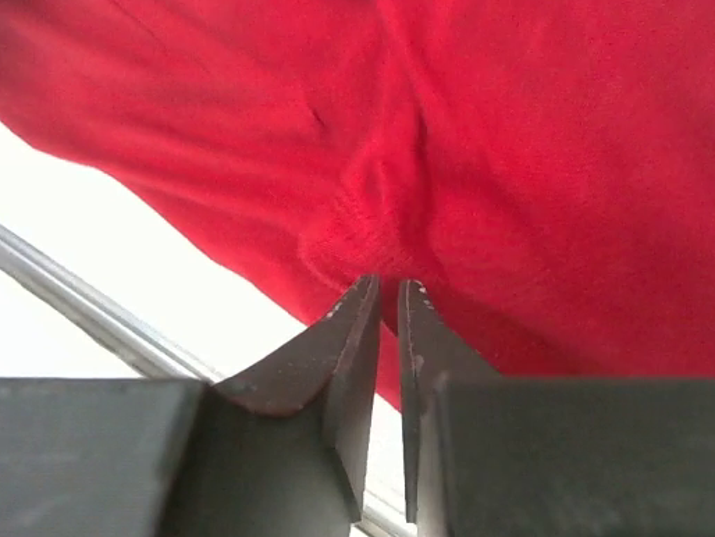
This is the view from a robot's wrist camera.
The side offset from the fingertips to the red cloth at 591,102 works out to 5.4 cm to the right.
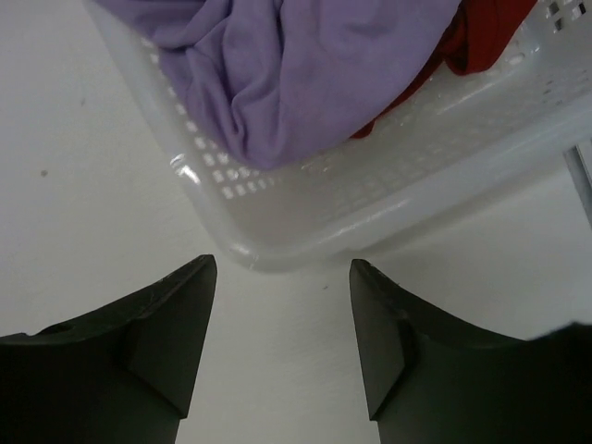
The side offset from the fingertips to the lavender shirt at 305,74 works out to 1.0 cm to the right.
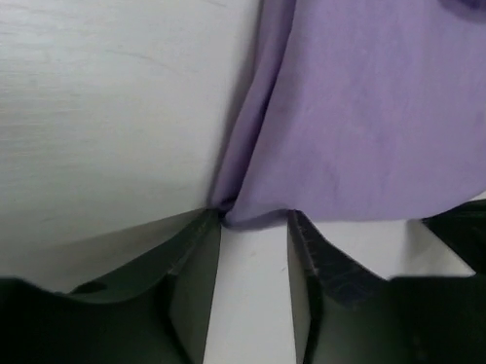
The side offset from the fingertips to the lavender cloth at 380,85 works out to 6.2 cm to the right.
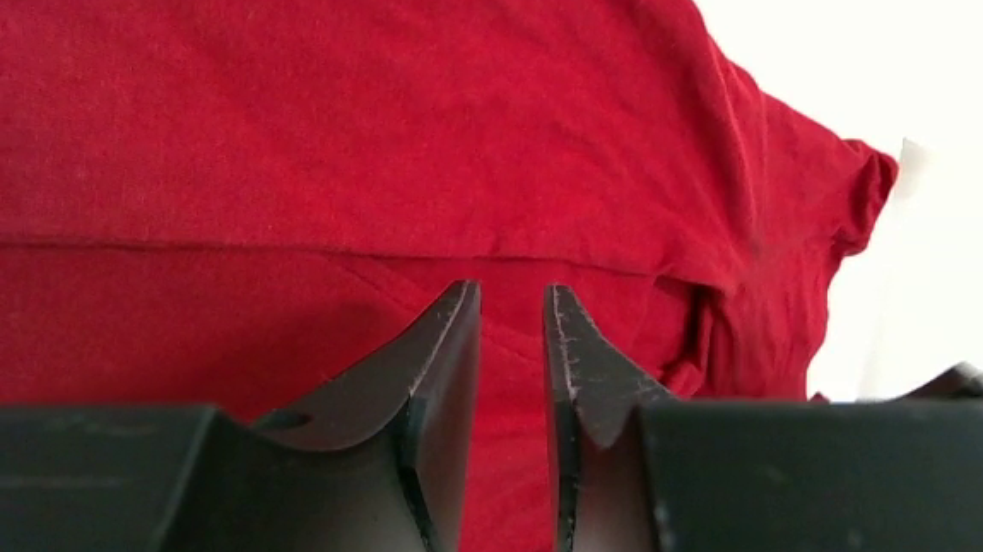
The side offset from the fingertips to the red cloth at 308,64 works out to 4.7 cm to the left.
